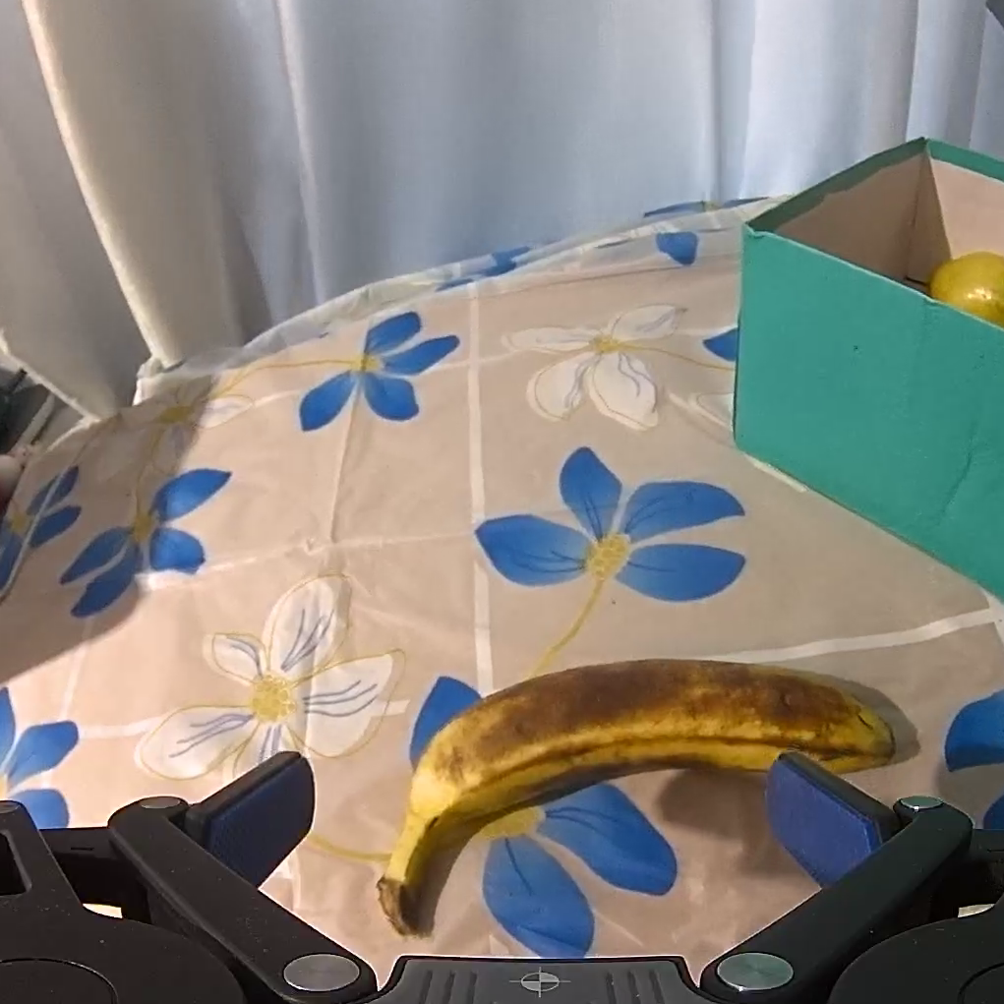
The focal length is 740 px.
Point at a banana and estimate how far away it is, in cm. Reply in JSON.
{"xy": [543, 738], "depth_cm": 22.0}
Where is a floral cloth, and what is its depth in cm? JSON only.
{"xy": [466, 480], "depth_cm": 34.0}
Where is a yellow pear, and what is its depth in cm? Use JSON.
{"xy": [985, 284], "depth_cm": 31.9}
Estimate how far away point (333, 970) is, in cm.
6.0
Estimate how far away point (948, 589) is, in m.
0.263
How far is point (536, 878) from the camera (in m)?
0.221
